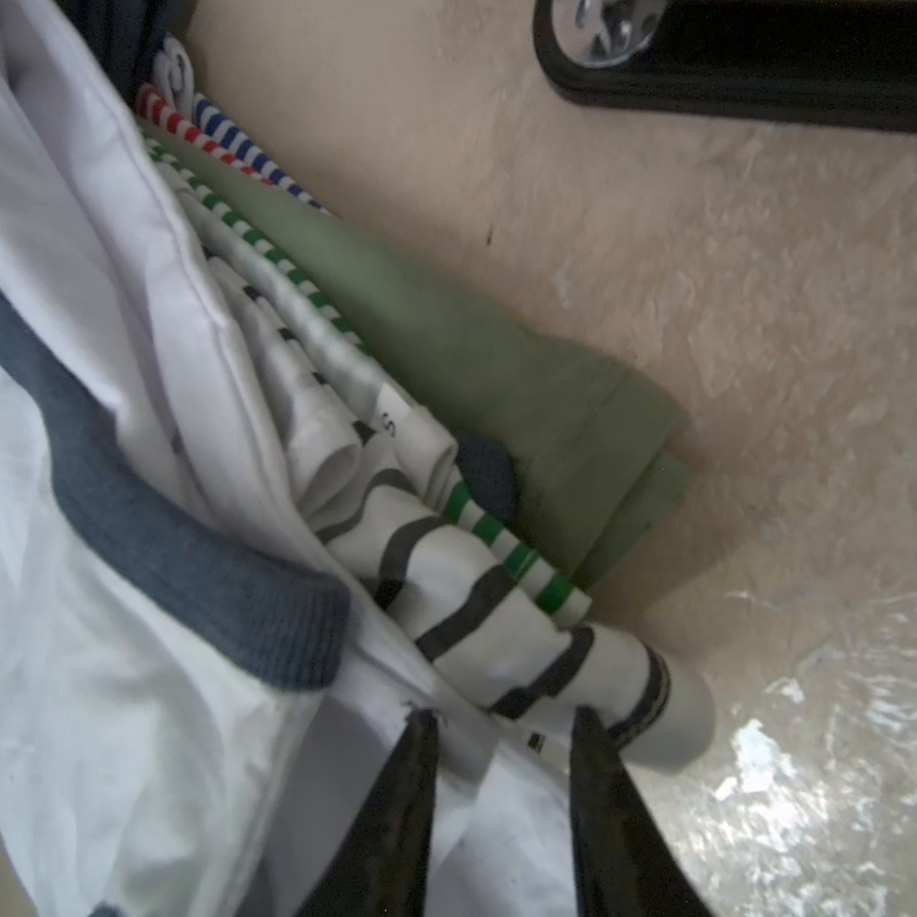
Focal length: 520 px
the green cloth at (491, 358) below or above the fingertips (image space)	Above
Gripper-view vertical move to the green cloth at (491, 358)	Up
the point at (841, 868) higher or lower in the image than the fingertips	Lower
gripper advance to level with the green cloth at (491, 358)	5.8 centimetres
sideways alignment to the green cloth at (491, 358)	0.4 centimetres to the left
